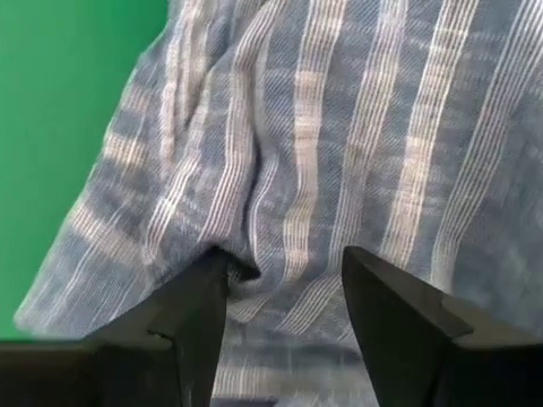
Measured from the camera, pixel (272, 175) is 10 centimetres away.
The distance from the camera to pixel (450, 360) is 6 centimetres.
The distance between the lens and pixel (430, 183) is 11 centimetres.
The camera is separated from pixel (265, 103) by 10 centimetres.
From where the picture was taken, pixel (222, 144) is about 10 centimetres away.
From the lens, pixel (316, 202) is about 11 centimetres away.
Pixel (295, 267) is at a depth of 10 centimetres.
